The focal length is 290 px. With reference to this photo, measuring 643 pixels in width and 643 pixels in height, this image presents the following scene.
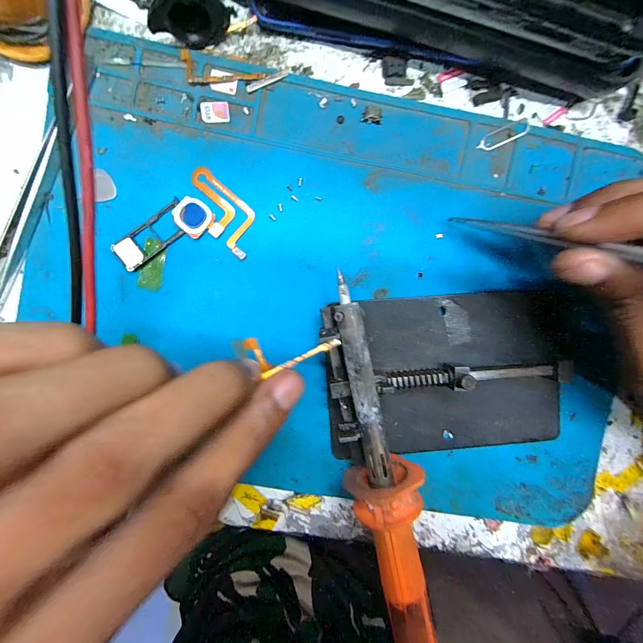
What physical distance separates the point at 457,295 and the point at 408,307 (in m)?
0.02

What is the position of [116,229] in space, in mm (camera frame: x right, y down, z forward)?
(-95, -42, 135)

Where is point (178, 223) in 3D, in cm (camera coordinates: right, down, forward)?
(-6.7, -4.6, 13.6)

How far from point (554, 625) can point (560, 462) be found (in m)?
0.74

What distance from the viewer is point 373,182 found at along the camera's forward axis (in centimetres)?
14.1

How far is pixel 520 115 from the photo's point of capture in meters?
0.14

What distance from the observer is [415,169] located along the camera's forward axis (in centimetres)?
14.2

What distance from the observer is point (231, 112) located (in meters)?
0.14

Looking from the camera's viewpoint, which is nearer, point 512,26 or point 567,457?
point 512,26

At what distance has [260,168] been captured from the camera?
0.14 metres

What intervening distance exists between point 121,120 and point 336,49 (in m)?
0.11

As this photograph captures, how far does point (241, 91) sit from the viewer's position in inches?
5.36

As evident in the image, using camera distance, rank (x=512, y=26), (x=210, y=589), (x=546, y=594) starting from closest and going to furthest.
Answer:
(x=512, y=26)
(x=210, y=589)
(x=546, y=594)

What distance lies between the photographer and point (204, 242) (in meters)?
0.14

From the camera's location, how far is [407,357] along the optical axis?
147 millimetres

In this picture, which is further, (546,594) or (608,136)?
(546,594)

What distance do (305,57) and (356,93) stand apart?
2.9 cm

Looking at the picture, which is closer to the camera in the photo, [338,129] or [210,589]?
[338,129]

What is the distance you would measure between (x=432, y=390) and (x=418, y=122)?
0.431 ft

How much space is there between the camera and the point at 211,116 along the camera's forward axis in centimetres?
13.6

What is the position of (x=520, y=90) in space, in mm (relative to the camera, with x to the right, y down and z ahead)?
(98, -114, 144)

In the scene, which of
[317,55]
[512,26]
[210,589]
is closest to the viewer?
[512,26]

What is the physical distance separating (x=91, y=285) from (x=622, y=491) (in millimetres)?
272
